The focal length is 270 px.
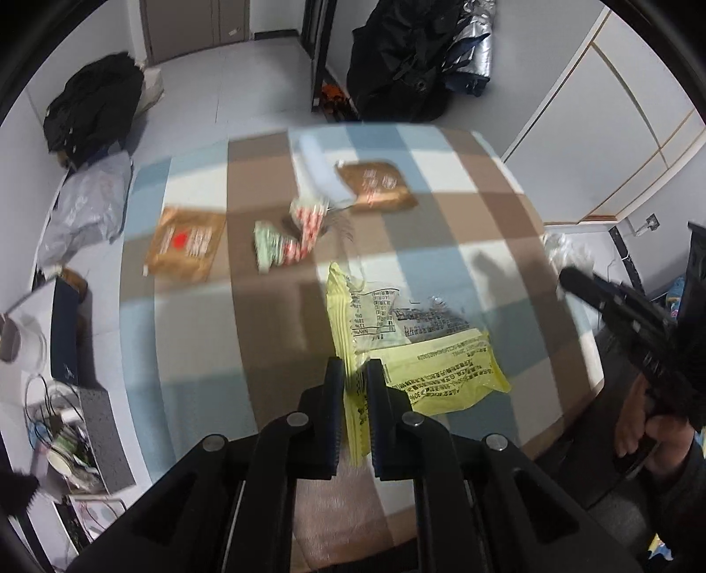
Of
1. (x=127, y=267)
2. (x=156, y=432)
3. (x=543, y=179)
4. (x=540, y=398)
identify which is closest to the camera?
(x=156, y=432)

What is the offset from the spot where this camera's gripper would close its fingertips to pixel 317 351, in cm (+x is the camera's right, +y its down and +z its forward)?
(-2.2, -0.1, 4.3)

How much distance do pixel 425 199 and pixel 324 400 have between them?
213 millimetres

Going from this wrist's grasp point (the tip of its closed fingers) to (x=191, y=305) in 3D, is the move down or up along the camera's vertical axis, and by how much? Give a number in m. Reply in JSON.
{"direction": "up", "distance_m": 0.031}

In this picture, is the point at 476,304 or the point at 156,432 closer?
the point at 156,432

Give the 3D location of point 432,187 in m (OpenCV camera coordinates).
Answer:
(0.079, -0.111, 0.243)

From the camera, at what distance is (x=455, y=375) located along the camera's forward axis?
0.428 feet

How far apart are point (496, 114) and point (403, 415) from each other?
0.49 meters

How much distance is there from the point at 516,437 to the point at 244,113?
1240 millimetres

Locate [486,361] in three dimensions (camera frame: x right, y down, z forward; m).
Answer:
(0.076, 0.034, 0.138)

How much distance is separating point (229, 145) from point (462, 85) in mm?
378

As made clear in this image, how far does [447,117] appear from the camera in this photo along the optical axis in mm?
443

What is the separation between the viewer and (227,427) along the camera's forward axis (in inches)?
5.69

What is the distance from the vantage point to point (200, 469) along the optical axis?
0.165 feet

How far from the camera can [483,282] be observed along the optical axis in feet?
0.71

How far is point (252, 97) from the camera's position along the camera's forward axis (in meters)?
0.90

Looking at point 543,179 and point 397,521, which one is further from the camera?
point 543,179

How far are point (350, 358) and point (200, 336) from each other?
0.363 feet

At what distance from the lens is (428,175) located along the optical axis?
24.9 cm

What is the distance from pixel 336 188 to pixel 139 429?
242 millimetres

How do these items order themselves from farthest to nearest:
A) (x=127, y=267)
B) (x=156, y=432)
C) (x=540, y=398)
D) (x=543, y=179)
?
(x=543, y=179) → (x=540, y=398) → (x=127, y=267) → (x=156, y=432)

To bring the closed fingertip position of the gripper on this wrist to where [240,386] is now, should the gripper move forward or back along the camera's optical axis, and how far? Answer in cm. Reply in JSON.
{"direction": "forward", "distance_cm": 2.5}

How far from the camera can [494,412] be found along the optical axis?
17.9 centimetres

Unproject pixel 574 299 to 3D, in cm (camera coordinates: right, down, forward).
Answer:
(25.5, -0.2, 23.4)

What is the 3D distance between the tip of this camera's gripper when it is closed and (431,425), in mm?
64

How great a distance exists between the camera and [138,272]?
16.4 centimetres
